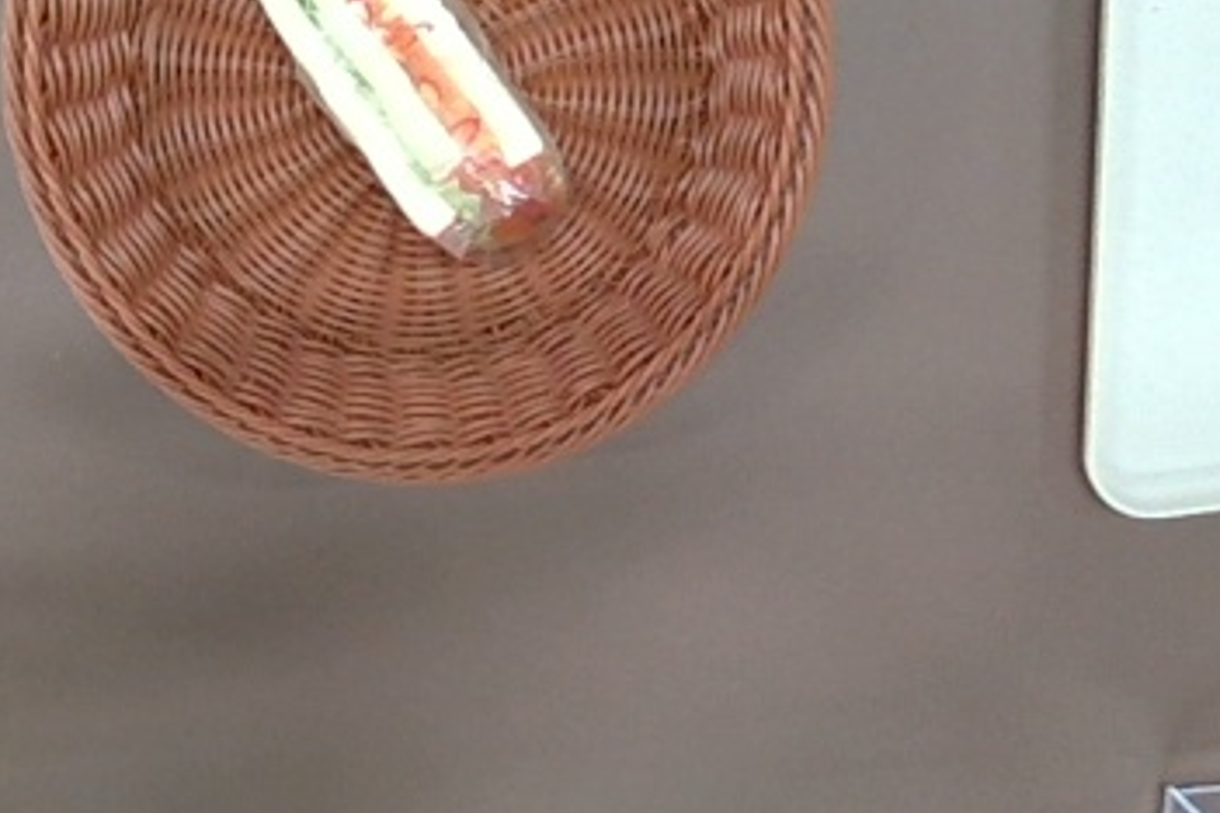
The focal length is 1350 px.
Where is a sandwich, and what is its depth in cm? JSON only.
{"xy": [397, 60], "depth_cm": 43.3}
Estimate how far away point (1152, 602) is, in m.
0.61
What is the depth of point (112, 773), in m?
0.63
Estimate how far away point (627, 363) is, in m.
0.52
